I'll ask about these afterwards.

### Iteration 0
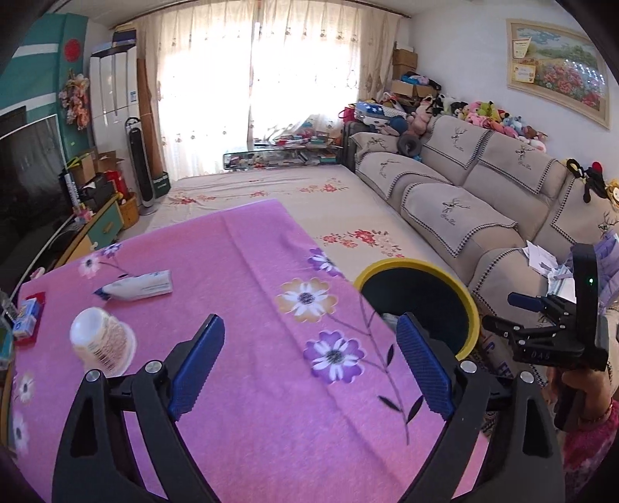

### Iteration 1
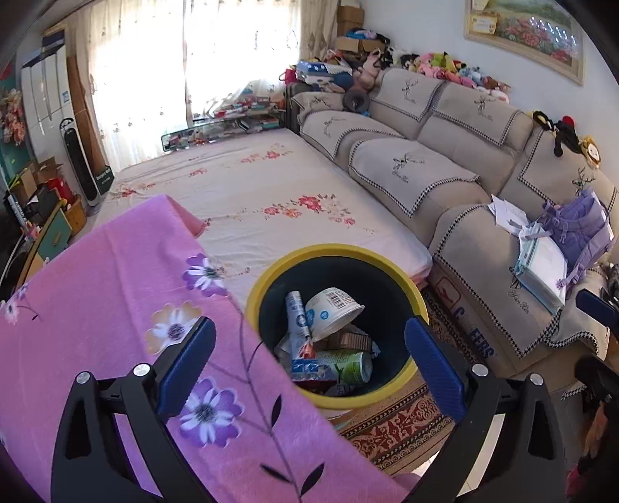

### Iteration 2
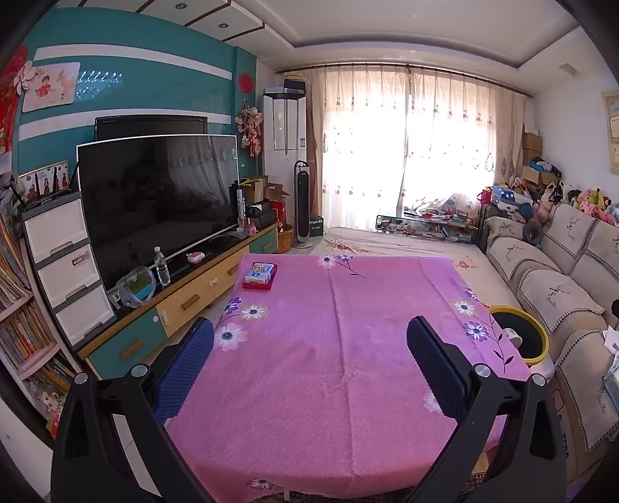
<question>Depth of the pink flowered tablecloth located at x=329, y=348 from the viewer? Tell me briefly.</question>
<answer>Estimated at 0.378 metres.</answer>
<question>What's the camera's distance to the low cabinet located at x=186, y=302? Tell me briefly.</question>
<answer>Close to 1.303 metres.</answer>
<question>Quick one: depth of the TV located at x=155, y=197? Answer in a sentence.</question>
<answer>I'd say 1.299 metres.</answer>
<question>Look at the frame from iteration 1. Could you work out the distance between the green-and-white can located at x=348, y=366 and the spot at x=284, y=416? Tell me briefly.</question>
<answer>Just about 0.174 metres.</answer>
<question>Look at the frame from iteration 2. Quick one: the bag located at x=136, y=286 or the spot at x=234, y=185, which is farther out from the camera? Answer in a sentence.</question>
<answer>The farther one is the spot at x=234, y=185.</answer>
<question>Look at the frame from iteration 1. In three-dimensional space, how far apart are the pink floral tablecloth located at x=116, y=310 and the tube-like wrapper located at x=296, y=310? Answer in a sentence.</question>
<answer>They're about 0.252 metres apart.</answer>
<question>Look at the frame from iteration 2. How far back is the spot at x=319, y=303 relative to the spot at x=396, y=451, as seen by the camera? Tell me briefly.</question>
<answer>Just about 0.301 metres.</answer>
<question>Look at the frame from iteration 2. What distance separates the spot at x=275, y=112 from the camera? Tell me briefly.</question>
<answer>2.313 metres from the camera.</answer>
